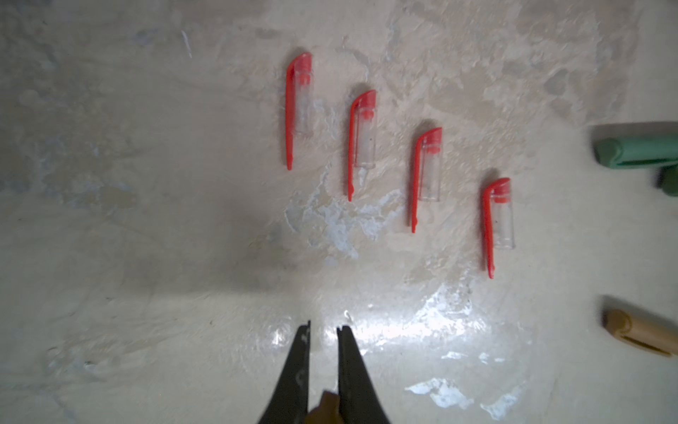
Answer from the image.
The point at (174,41) sits 115 millimetres from the camera.
Seen from the camera, of the gold-bronze pen cap at (323,408) and the point at (178,80) the further one is the point at (178,80).
The camera is separated from the point at (534,239) by 138 millimetres.
From the viewpoint of this photo, the point at (459,15) is 125 millimetres away.
The point at (607,221) is at a depth of 141 millimetres.
The point at (488,302) appears at a camera distance of 139 millimetres.
